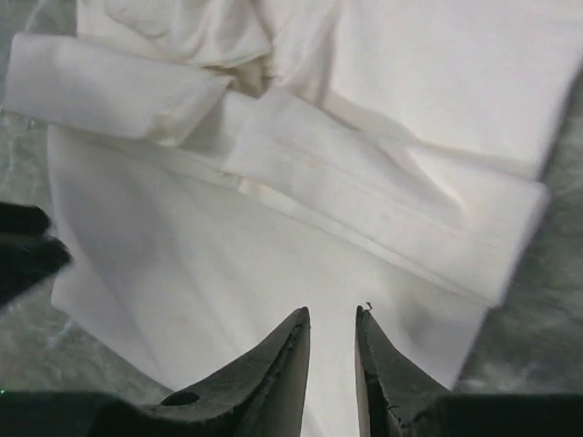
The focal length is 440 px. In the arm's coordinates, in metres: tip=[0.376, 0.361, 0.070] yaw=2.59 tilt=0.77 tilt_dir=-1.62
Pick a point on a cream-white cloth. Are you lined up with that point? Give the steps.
Cream-white cloth: pixel (366, 183)
Going straight down, the gripper lands at: (380, 286)
Offset right in the picture ~ 0.004 m
Offset up in the picture ~ 0.045 m
Picture right, in the arm's axes = (cos(yaw), sin(yaw)) = (cos(2.59), sin(2.59)) = (-0.852, 0.524)
Picture up, in the arm's axes = (-sin(yaw), cos(yaw)) = (-0.524, -0.852)
Move = offset right * picture right + offset up * picture up = 0.004 * (-0.852, 0.524) + 0.045 * (-0.524, -0.852) = (-0.027, -0.036) m
Goal = tip + move = (0.376, 0.361) + (-0.027, -0.036) = (0.349, 0.325) m
Length of the move = sqrt((-0.027)**2 + (-0.036)**2) = 0.045 m
Lined up (within 0.02 m)? 0.045 >= 0.02, so no
